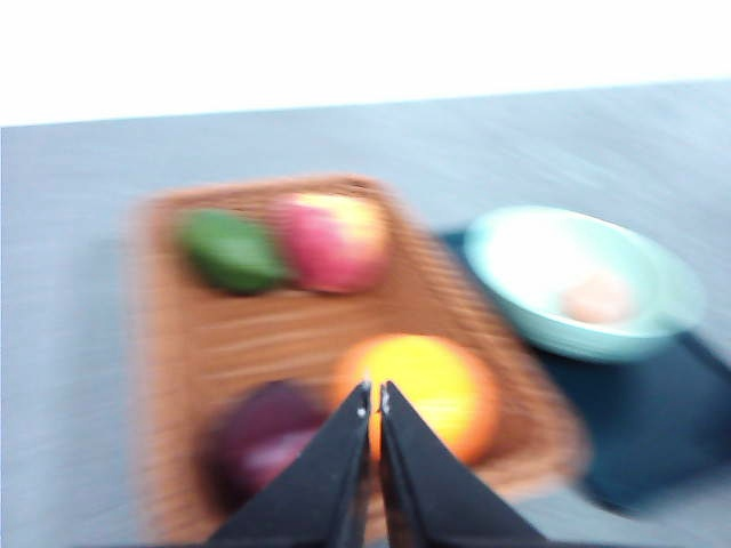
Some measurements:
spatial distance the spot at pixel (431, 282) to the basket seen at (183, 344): 16 centimeters.
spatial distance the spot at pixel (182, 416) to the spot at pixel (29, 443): 11 centimeters.
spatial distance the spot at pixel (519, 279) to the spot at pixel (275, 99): 45 centimeters.
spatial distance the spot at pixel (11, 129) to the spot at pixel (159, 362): 52 centimeters.
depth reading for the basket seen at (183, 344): 32 centimeters.
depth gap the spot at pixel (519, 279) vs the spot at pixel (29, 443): 12 centimeters.
